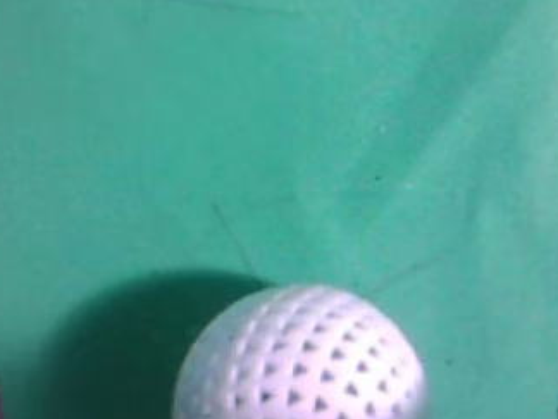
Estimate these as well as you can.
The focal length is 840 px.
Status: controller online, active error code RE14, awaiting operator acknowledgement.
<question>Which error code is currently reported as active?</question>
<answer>The active error code is RE14.</answer>
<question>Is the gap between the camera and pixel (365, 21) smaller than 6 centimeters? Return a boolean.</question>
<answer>False</answer>
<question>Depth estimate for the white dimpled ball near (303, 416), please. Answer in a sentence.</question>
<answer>The depth of the white dimpled ball near (303, 416) is 11.7 centimeters.</answer>
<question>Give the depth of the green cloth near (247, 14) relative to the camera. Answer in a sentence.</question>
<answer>Relative to the camera, the green cloth near (247, 14) sits at a depth of 15.2 centimeters.</answer>
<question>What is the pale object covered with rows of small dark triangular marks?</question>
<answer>A white dimpled ball</answer>
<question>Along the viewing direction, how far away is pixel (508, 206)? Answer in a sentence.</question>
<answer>Pixel (508, 206) lies at roughly 15.3 centimeters from the camera.</answer>
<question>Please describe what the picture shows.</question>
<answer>A white ball with a pattern of small dark triangular marks is partly visible at the bottom of the picture, casting a dark shadow on a green surface.</answer>
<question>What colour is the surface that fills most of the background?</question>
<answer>Green</answer>
